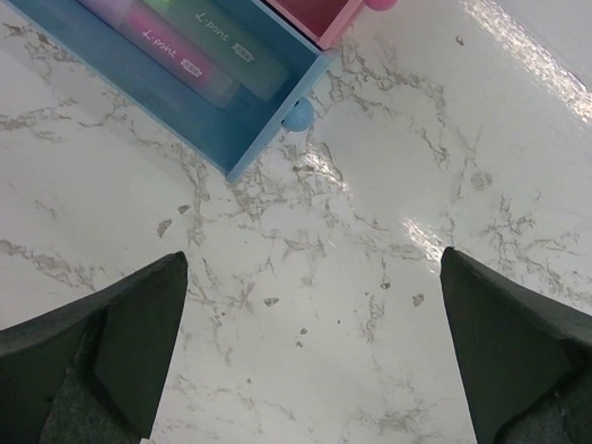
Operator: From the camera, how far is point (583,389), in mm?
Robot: 69 mm
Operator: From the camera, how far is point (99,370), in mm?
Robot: 94 mm
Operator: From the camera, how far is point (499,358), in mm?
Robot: 101 mm
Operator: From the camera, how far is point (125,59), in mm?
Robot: 233 mm
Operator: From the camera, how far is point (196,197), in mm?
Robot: 301 mm
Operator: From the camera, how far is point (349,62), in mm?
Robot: 257 mm
